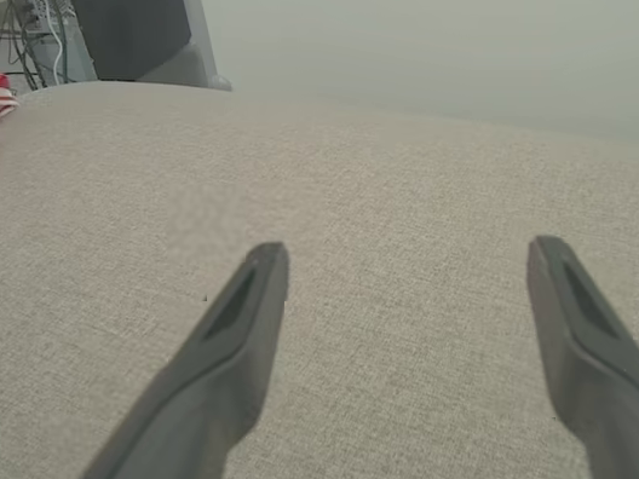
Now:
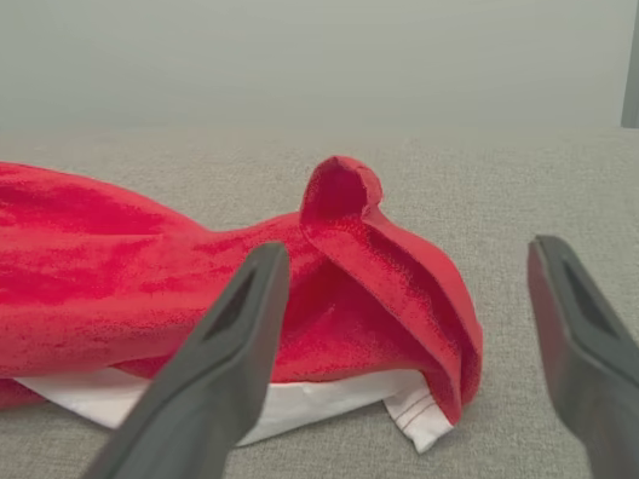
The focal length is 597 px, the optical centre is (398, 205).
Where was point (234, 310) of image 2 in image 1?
on the gripper
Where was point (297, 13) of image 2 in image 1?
[545, 0]
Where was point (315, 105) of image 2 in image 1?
[543, 101]
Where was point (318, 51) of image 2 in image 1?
[560, 43]
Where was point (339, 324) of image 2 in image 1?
out of view
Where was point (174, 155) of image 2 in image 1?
[424, 154]
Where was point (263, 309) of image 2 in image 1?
on the gripper
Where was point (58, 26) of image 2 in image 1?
out of view
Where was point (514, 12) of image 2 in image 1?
out of view
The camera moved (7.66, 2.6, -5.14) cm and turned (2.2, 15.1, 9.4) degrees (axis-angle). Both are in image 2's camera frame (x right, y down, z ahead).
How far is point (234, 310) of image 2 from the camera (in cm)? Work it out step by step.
Same point in image 1: it moves with the camera, so can't triangulate
Depth ≈ 9.0 cm
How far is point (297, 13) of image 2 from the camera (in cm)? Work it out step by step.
Same point in image 1: (545, 0)
Lens distortion: small
With the camera's turn undone = (545, 0) rotated by (-2.2, -15.1, -9.4) degrees = (353, 22)
Parallax in x = 353 - 297 = 56 px
Pixels from centre = 353 - 398 = -45 px
Depth = (focal length × move right - pixels from centre × move ahead) / parallax = (597 × 7.66 - (-45) × (-5.14)) / 56 = (4573.02 - 231.3) / 56 = 4341.72 / 56 = 77.5 cm
